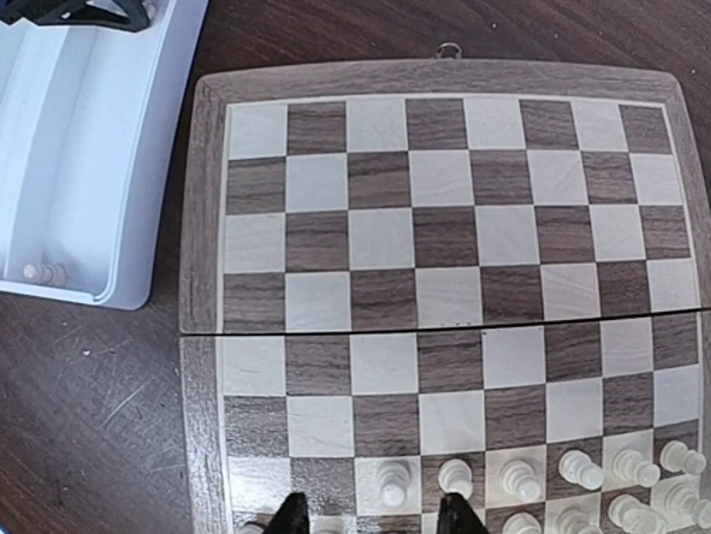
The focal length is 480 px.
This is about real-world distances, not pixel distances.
I want to know how far pixel <111, 19> is from pixel <466, 422>. Round it. -> 32 centimetres
Checking: how far is pixel <271, 412> from my camera right now? Round it. -> 22 centimetres
From where this photo was taken, how far away is pixel <91, 363>? Round it. -> 25 centimetres
Estimate the distance that separates pixel <283, 17> and pixel <271, 412>. Round it. -> 24 centimetres
Find the depth of pixel <111, 19>. Round it. -> 26 centimetres
Looking at this photo, what's the depth of pixel <283, 17>? Round it. -> 28 centimetres
quick check: pixel <20, 71> or pixel <463, 448> closer to cam? -> pixel <463, 448>
